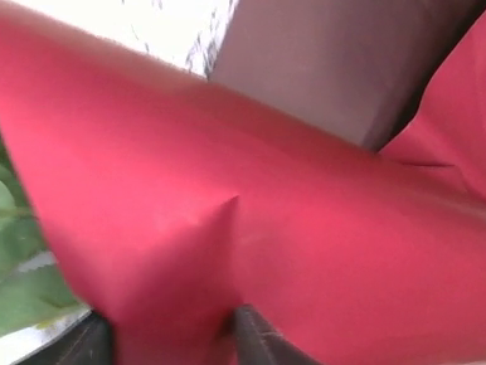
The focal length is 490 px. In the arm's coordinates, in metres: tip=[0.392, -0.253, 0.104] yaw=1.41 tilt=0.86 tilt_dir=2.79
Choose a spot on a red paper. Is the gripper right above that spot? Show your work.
Red paper: at (188, 203)
Going straight down, the gripper lands at: (174, 314)
Gap right in the image ≈ 0.002 m
Gap up in the image ≈ 0.033 m
Image right, in the arm's axes = (cos(yaw), sin(yaw)) = (cos(1.41), sin(1.41)) = (0.160, 0.987)
Image up, in the arm's axes = (-sin(yaw), cos(yaw)) = (-0.987, 0.160)
Move = gap right * image right + gap up * image up = 0.002 * (0.160, 0.987) + 0.033 * (-0.987, 0.160) = (-0.032, 0.007) m
Target = tip + move = (0.392, -0.253) + (-0.032, 0.007) = (0.360, -0.246) m
Distance to move = sqrt((-0.032)^2 + 0.007^2) = 0.033 m
Lined up (within 0.02 m)? 0.033 >= 0.02, so no
